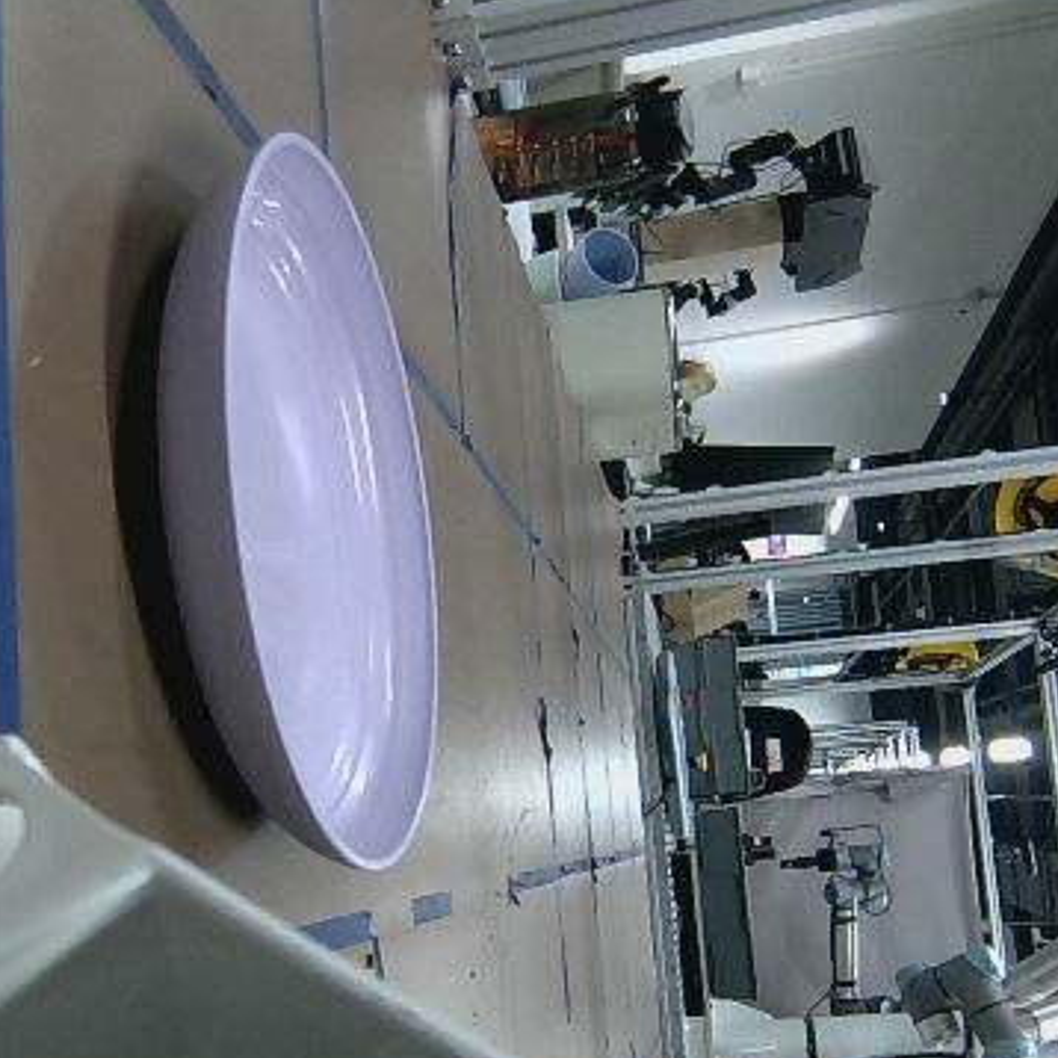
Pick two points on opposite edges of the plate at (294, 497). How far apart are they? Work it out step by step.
Real span ≈ 16.6 cm
Edges: (250, 162), (340, 859)
Span in the image = √((340 − 250)² + (859 − 162)²) = 703 px
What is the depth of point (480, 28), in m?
0.72
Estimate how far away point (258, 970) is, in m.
0.17
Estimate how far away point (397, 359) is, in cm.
45.2
